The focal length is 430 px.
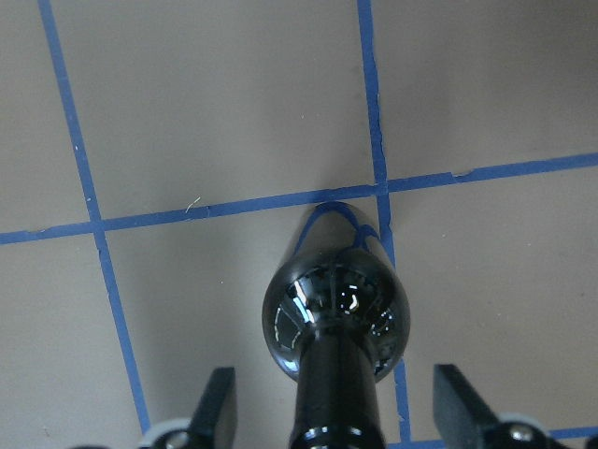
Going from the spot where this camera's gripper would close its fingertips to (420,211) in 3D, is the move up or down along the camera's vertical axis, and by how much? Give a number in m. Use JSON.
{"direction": "up", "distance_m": 0.068}

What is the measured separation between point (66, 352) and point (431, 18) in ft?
1.38

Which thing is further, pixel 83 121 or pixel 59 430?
pixel 59 430

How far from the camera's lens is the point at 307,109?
33.6 centimetres

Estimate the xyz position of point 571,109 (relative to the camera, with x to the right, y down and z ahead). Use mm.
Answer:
(200, -84, 322)

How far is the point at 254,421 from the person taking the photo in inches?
15.71

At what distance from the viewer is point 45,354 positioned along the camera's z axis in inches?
15.76

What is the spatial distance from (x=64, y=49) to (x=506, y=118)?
348 mm

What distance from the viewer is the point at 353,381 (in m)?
0.14

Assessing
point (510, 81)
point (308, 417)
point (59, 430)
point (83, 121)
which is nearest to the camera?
point (308, 417)

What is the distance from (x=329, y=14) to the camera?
1.049 feet

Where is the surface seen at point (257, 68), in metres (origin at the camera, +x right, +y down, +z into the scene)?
(-0.036, -0.118, 0.332)

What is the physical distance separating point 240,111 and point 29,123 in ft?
0.58

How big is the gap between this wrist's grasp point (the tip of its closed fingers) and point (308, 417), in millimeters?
34

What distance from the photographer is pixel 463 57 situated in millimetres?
320

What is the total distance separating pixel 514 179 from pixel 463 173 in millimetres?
39

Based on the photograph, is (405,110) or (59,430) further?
(59,430)

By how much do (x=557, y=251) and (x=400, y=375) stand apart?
166 mm

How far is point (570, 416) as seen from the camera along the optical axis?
37.6 centimetres

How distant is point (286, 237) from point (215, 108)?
0.12 metres

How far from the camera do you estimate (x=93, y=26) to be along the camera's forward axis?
334mm

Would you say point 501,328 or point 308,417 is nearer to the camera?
point 308,417

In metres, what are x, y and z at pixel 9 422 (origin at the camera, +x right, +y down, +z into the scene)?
(-0.290, 0.197, 0.420)

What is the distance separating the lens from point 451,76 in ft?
1.06

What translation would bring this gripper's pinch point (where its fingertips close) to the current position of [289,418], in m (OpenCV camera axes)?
(-0.025, 0.121, 0.237)

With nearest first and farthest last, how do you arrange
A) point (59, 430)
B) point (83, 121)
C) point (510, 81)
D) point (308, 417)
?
point (308, 417) → point (510, 81) → point (83, 121) → point (59, 430)

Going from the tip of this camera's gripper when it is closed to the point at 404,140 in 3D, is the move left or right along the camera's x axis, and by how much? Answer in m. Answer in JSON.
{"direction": "right", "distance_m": 0.066}
